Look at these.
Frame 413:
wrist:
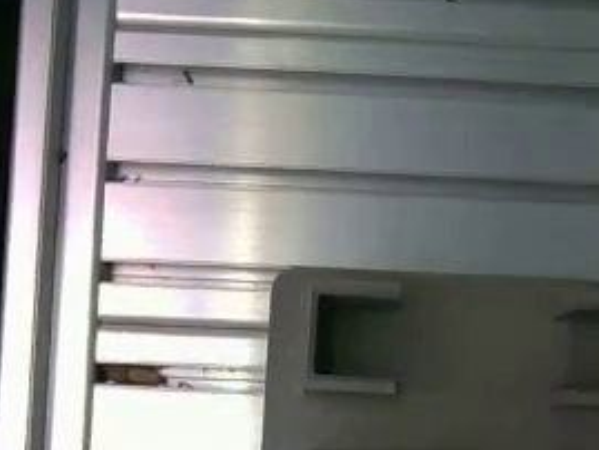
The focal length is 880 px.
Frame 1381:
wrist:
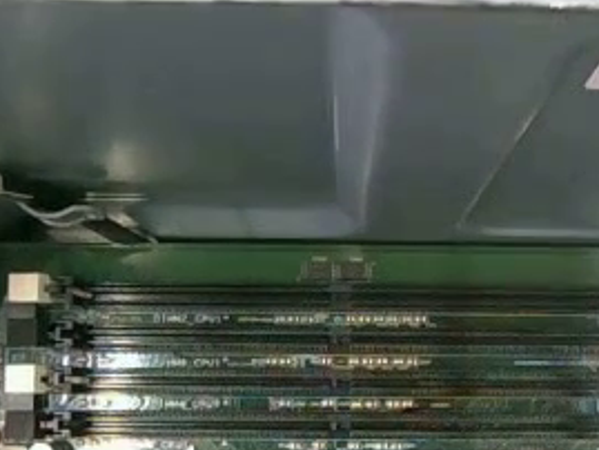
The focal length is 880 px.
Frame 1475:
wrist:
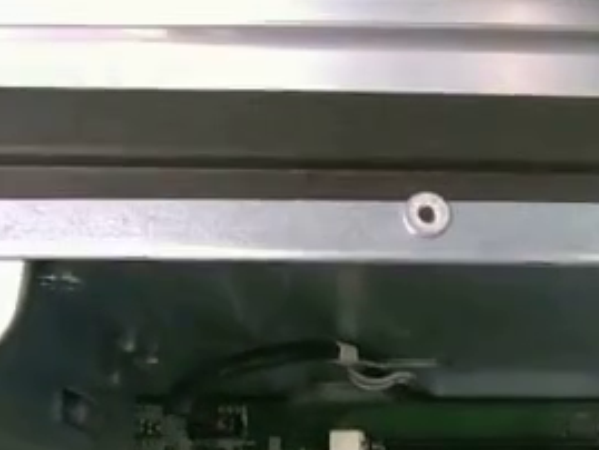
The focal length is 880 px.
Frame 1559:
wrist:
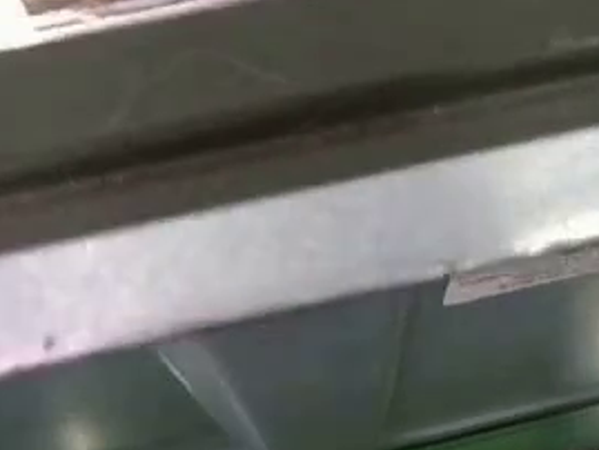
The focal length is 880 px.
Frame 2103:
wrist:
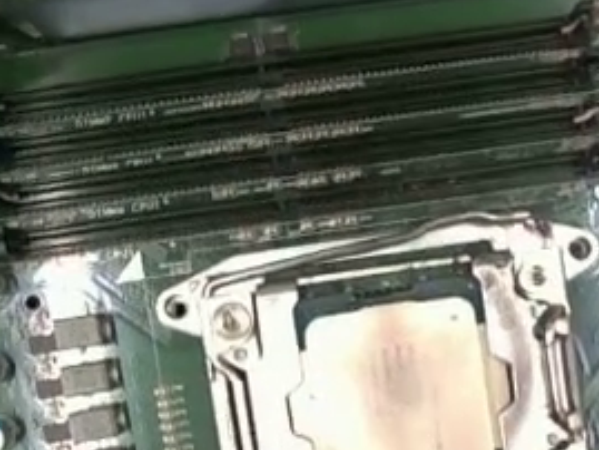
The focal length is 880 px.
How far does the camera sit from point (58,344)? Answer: About 20.2 centimeters.
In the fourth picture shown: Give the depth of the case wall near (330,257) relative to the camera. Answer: Depth: 4.9 centimeters.
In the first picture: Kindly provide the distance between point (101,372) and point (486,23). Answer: It's about 20.8 centimeters.
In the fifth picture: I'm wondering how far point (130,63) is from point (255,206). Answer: About 4.3 centimeters apart.
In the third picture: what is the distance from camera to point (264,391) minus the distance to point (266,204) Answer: Point (264,391) sits 13.6 centimeters further back.
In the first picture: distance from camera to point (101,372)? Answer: The camera is 35.0 centimeters from point (101,372).
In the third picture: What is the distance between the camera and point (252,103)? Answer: Approximately 9.9 centimeters.
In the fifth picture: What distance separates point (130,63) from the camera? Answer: It's roughly 21.2 centimeters from the lens.
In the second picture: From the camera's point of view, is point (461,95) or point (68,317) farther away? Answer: Point (68,317) is further away.
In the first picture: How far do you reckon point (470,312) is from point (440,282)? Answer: Close to 1.7 centimeters.
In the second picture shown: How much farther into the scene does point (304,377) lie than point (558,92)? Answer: The gap is 9.3 centimeters.
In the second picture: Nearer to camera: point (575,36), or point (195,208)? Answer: Point (575,36), I think.
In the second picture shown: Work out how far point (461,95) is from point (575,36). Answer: The distance is about 2.2 centimeters.
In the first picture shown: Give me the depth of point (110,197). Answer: The camera is 35.9 centimeters from point (110,197).
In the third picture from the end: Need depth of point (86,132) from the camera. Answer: 9.8 centimeters from the camera.
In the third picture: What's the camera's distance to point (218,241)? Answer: Approximately 9.5 centimeters.
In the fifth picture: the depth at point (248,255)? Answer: Maybe 20.8 centimeters.
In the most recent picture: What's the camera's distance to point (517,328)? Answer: It's 19.8 centimeters away.
